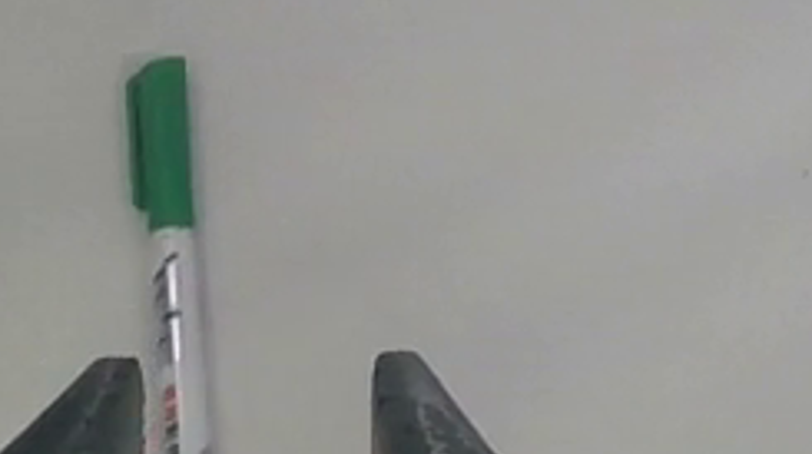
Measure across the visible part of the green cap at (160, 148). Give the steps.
Real span: about 3.9 cm
Edge pixels: (155, 61), (165, 227)
Apparent span = sqrt((165 - 155)^2 + (227 - 61)^2) = 166 px
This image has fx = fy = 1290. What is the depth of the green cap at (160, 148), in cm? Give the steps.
Depth = focal length * real span / apparent span = 1290 * 3.9 / 166 = 30.3 cm
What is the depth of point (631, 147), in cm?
35.2
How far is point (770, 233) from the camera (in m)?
0.359
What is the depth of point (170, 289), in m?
0.301
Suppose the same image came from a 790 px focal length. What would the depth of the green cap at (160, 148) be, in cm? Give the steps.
Depth = focal length * real span / apparent span = 790 * 3.9 / 166 = 18.6 cm
